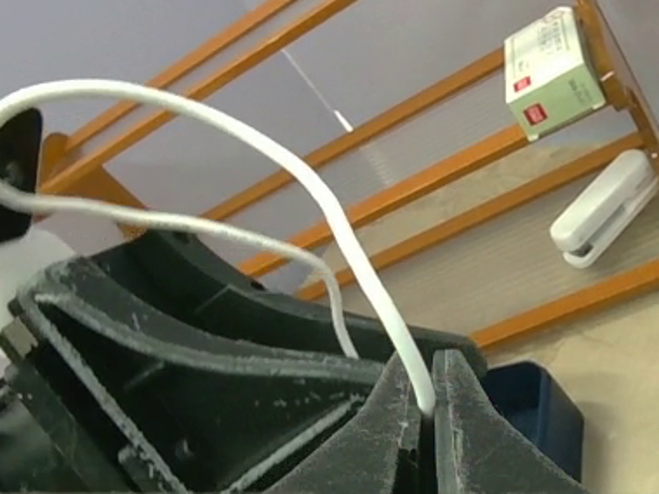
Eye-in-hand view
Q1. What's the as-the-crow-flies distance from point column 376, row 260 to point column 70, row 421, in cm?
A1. That's roughly 60.3 cm.

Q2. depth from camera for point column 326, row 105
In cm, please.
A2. Point column 326, row 105 sits about 99.1 cm away.

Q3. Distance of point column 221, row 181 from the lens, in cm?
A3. Looks like 87.5 cm.

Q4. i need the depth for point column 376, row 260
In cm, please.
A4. It's about 79.7 cm away.

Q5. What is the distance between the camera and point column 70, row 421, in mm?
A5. I'd estimate 206 mm.

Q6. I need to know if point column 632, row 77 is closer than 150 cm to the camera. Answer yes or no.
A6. yes

